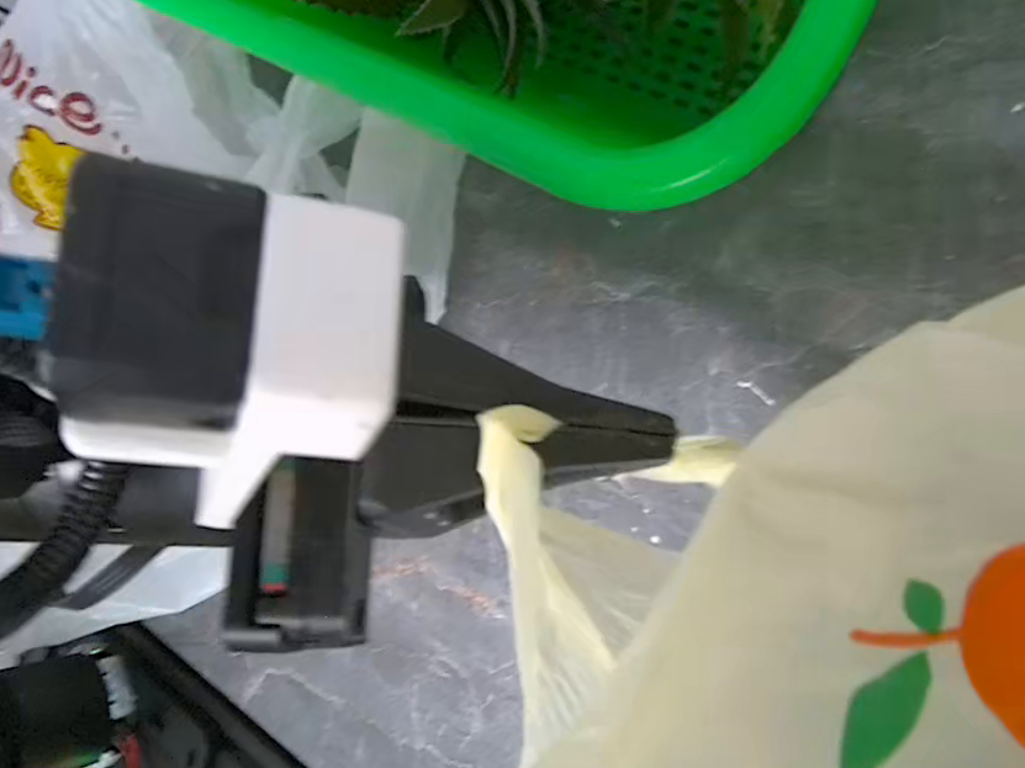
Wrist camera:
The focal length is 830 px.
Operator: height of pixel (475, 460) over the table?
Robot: 0.154 meters
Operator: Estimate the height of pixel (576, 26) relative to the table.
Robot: 0.021 meters
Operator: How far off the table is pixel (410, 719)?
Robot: 0.000 meters
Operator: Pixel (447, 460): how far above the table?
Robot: 0.158 meters
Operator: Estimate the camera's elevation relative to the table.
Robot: 0.306 meters
